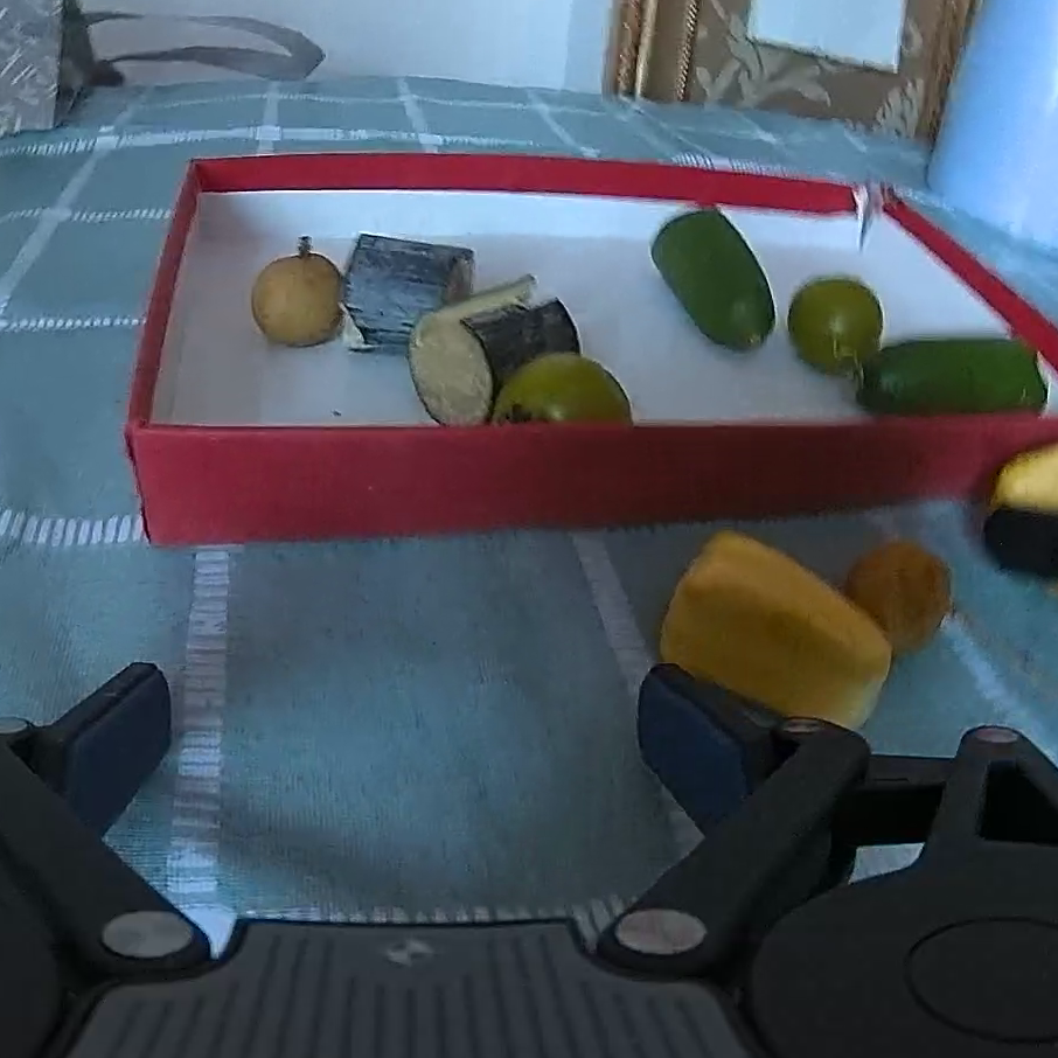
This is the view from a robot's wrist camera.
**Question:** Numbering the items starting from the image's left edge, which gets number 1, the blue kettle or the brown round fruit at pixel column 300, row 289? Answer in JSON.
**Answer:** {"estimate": "the brown round fruit"}

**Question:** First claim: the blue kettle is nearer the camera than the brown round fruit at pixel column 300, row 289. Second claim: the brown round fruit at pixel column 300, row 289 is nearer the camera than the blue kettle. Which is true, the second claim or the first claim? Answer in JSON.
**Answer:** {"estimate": "the second claim"}

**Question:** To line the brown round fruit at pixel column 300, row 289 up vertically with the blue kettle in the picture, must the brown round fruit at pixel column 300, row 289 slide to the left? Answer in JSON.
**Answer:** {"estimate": "no"}

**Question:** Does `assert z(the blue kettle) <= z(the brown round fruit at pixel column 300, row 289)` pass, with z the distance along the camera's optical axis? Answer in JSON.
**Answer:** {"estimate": "no"}

